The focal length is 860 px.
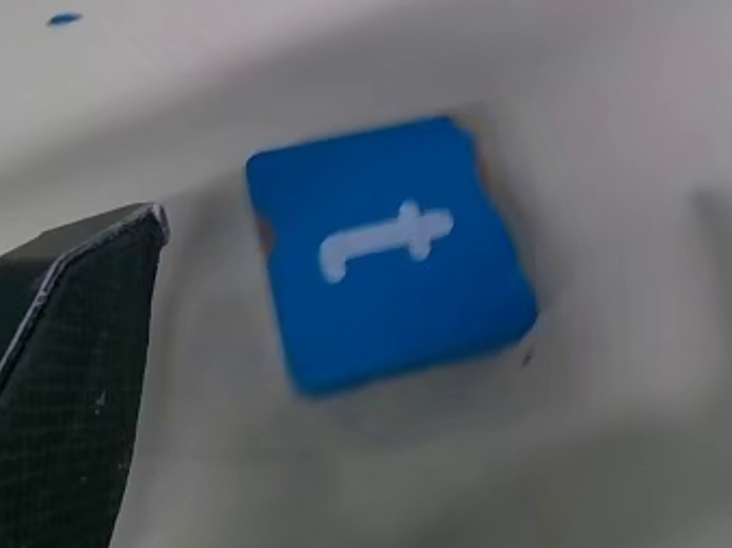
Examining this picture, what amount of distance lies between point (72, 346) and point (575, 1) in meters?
0.096

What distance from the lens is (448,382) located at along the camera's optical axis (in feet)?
0.349

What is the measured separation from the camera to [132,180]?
0.114 metres

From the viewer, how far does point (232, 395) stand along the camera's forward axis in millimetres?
104

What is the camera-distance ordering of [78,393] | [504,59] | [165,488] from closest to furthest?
[78,393] → [165,488] → [504,59]

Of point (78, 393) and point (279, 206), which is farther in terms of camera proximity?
point (279, 206)

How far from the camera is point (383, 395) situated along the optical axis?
0.345ft

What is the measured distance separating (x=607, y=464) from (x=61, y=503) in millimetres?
62

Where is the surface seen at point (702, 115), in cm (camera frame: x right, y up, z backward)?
(5.1, 2.4, -12.5)

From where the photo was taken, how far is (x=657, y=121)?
0.124 metres

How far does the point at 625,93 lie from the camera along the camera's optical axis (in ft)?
0.411

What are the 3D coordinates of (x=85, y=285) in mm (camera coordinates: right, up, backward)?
(-25, -1, -78)

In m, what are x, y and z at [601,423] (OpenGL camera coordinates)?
(0.029, -0.018, -0.106)

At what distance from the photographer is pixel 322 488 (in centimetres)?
10.1

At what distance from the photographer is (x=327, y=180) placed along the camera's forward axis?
0.110 m

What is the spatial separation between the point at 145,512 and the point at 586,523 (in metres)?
0.050

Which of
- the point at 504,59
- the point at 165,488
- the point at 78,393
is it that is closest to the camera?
the point at 78,393

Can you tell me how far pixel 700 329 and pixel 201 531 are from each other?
0.220 ft

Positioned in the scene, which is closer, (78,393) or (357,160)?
(78,393)

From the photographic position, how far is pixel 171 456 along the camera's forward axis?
0.332 feet
